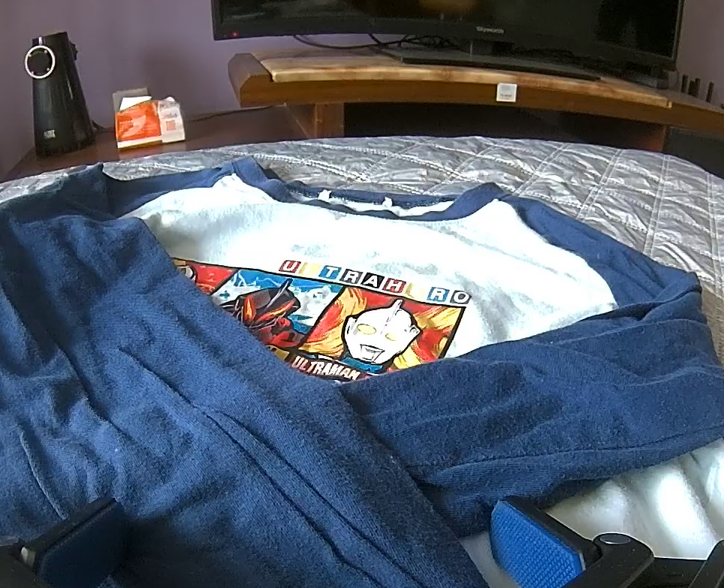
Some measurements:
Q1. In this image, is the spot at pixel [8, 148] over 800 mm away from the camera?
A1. yes

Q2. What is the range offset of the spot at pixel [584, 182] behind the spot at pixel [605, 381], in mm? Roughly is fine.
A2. Around 225 mm, I think.

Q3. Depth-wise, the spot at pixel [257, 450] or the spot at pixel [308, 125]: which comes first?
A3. The spot at pixel [257, 450] is nearer.

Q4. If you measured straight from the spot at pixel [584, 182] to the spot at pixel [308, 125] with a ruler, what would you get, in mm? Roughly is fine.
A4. Roughly 795 mm.

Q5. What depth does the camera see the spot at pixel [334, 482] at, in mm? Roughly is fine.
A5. Estimated at 117 mm.

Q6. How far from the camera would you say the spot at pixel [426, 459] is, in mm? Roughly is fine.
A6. 135 mm.

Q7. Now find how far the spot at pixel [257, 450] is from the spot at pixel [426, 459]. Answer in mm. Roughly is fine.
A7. 47 mm or so.

